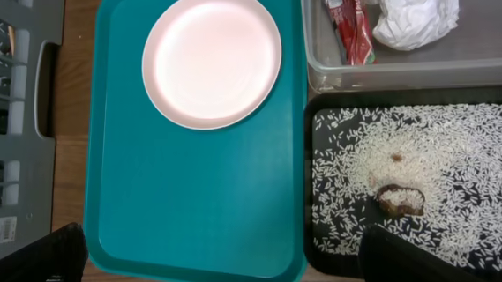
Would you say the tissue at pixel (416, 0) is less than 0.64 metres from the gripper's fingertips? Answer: Yes
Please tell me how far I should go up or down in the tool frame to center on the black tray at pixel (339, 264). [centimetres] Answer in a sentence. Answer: The up/down offset of the black tray at pixel (339, 264) from the tool axis, in the gripper's frame, is 19.0 centimetres down.
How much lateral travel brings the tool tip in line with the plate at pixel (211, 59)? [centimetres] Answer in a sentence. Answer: The sideways correction needed to align the end effector with the plate at pixel (211, 59) is 1.6 centimetres left.
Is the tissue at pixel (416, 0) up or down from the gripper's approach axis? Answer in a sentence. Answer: In the end effector's frame, pointing straight at the tissue at pixel (416, 0) requires the gripper to move up.
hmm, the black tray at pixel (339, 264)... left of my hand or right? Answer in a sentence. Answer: Relative to the gripper, the black tray at pixel (339, 264) is on the right.
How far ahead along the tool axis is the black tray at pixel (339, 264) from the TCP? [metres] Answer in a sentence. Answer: The remaining forward travel before the fingers are even with the black tray at pixel (339, 264) is 0.156 metres.
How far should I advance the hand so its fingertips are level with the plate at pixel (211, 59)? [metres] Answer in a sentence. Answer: The axial distance from the jaws to the plate at pixel (211, 59) is 0.317 metres.
